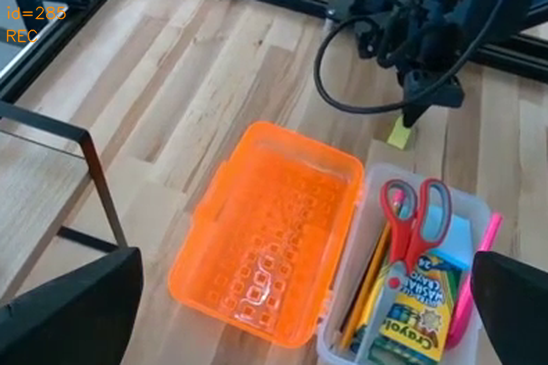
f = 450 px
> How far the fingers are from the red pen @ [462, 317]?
34.9 cm
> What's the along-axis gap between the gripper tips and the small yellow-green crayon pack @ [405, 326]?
23.2 cm
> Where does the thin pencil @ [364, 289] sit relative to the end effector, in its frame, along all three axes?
7.1 cm right / 17.2 cm down / 26.9 cm forward
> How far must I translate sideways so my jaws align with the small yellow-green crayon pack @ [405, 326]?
10.2 cm right
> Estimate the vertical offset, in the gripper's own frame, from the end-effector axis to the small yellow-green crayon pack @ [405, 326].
18.6 cm down
